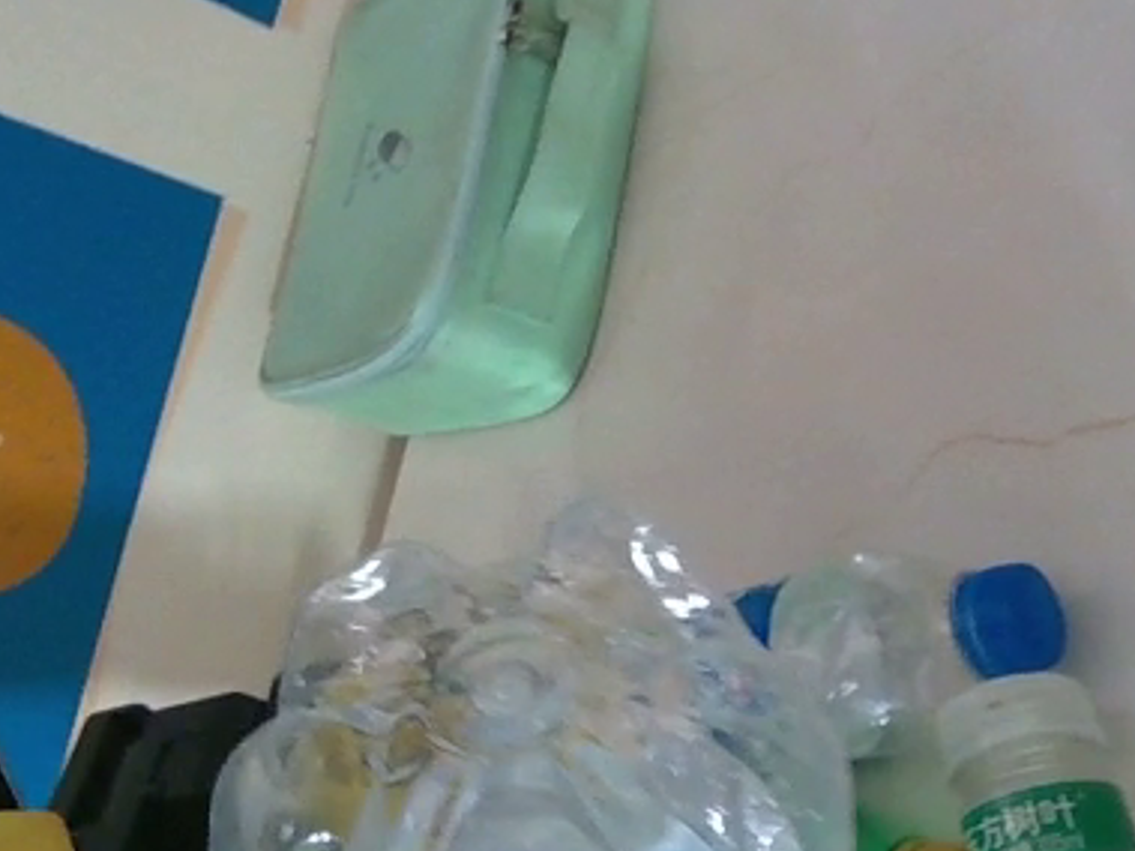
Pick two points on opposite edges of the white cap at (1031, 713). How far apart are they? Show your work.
Actual size ≈ 3.8 cm
Edges: (939, 733), (1089, 701)
Size in pixels = √((1089 - 939)² + (733 - 701)²) = 153 px
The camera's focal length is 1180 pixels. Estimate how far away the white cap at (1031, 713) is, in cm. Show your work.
Depth = focal length × actual size / size in pixels = 1180 × 3.8 / 153 = 29.3 cm
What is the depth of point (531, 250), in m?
0.543
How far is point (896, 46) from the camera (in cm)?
44.9
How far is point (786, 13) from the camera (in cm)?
51.2
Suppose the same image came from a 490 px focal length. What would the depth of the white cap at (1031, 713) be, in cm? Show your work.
Depth = focal length × actual size / size in pixels = 490 × 3.8 / 153 = 12.2 cm
